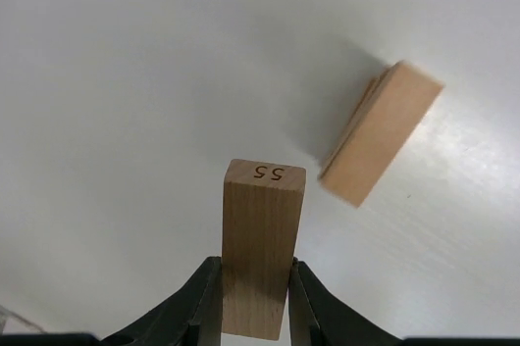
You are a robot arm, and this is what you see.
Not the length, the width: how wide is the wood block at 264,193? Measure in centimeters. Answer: 2.3 cm
